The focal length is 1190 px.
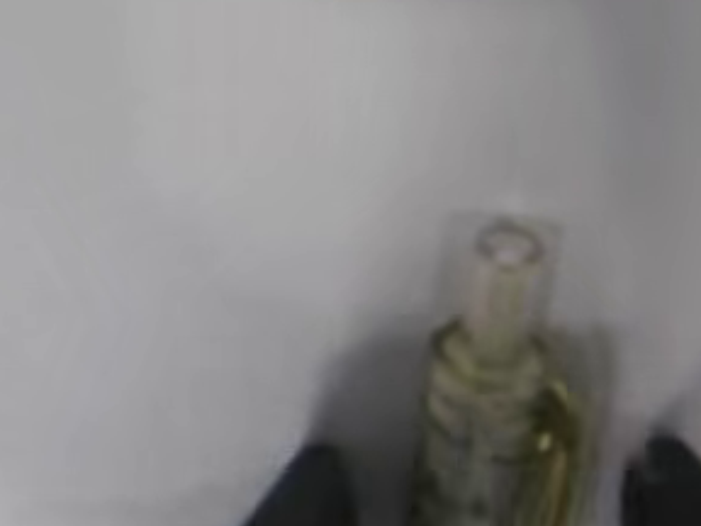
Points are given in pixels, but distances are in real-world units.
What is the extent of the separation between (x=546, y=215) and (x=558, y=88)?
0.47 inches

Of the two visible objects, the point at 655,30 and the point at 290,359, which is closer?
the point at 655,30

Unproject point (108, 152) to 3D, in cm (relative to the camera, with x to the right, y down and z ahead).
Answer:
(-2.0, -0.9, 10.4)

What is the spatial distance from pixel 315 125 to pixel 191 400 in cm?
3.2

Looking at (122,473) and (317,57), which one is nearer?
(317,57)

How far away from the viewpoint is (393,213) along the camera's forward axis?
10.4 cm

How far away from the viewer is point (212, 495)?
12.3 cm

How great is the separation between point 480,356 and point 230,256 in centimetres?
2.4

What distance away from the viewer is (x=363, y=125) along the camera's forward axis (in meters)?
0.10

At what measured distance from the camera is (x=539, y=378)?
10.6cm

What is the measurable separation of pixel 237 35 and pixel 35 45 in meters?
0.02

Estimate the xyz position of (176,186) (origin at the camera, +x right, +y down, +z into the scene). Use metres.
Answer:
(-0.015, -0.007, 0.105)

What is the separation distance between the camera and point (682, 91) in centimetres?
9.5

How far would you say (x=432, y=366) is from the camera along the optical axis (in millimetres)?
106

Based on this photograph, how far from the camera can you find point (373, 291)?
108 millimetres

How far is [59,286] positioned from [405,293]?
0.03 m

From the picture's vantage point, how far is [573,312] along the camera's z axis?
10.7 centimetres

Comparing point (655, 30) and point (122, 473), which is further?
point (122, 473)

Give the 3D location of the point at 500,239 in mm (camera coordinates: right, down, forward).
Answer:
(13, -2, 103)

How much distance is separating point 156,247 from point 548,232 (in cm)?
3.5

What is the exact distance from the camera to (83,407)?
11.9 cm
